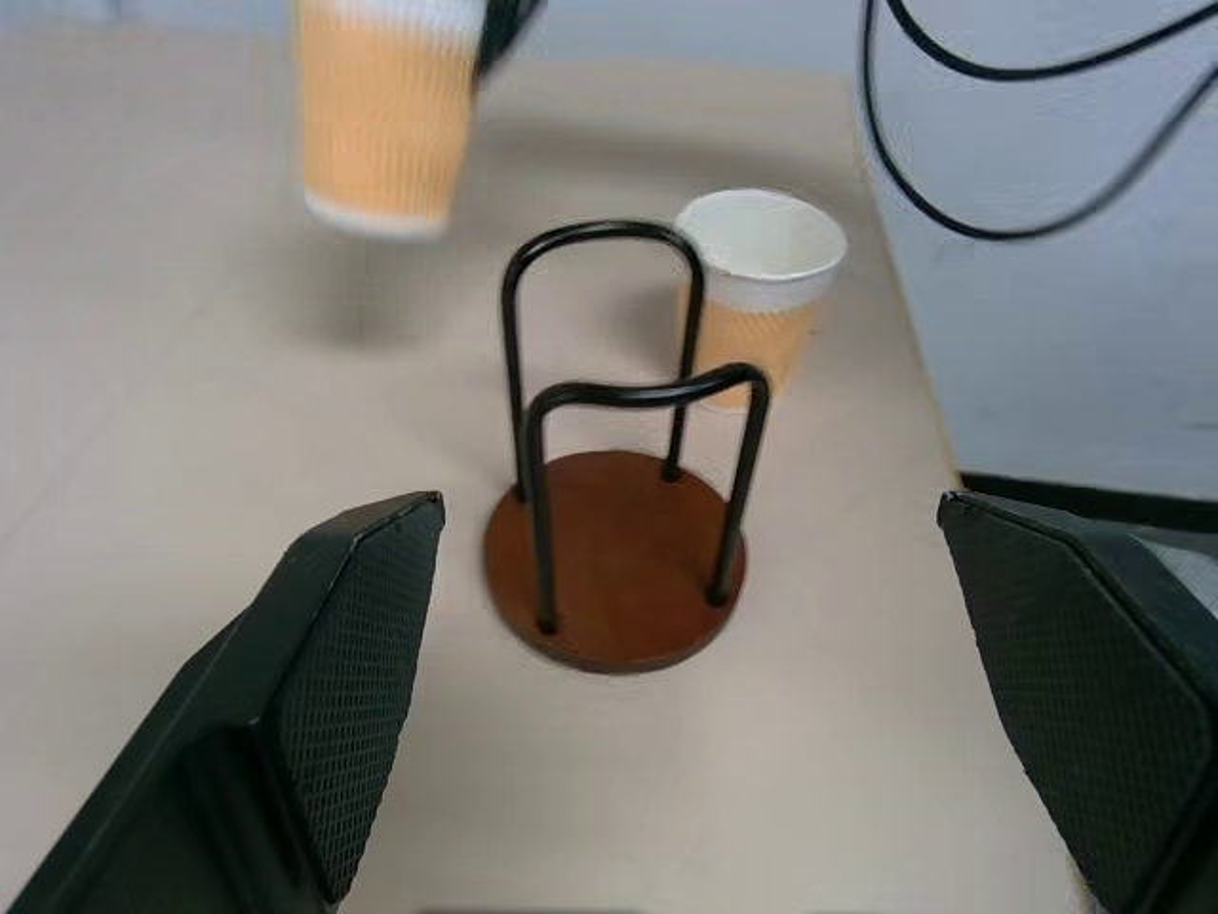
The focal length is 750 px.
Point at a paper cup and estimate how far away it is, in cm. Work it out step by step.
Pixel: (383, 65)
Opposite edges: (299, 119), (469, 119)
Span in the image = 469 − 299 = 170 px
True span ≈ 6.3 cm
Distance = focal length × true span / span in the image = 750 × 6.3 / 170 = 27.8 cm
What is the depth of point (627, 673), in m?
0.271
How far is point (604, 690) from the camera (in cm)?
26.8
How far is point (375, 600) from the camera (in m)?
0.079
